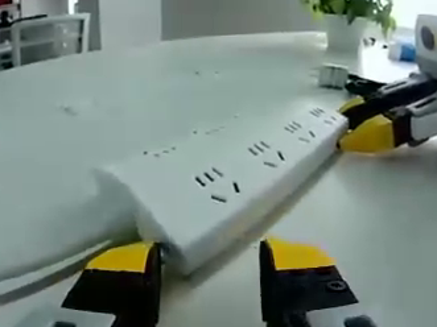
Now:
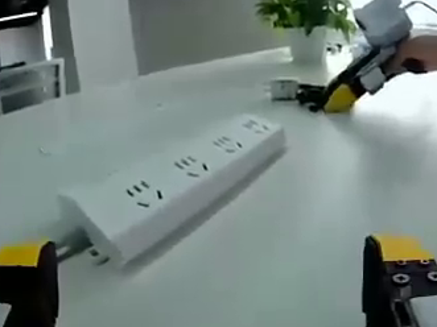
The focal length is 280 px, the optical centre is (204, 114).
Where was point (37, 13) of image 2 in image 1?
out of view
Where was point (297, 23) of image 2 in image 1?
[340, 10]
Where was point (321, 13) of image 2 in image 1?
[364, 5]
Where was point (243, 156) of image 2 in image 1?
[317, 147]
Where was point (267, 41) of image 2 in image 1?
[302, 23]
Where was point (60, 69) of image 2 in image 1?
[84, 24]
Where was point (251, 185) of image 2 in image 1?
[320, 180]
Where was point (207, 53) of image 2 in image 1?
[235, 26]
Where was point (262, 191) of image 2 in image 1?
[332, 189]
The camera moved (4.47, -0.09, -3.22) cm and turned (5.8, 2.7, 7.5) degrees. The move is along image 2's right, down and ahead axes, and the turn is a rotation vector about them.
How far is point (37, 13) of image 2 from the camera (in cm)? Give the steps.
Same point in image 1: out of view, so can't triangulate
Depth by eye ≈ 473.0 cm
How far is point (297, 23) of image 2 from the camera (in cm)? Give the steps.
Same point in image 1: (340, 10)
Lens distortion: too large to triangulate
Depth by eye ≈ 83.0 cm
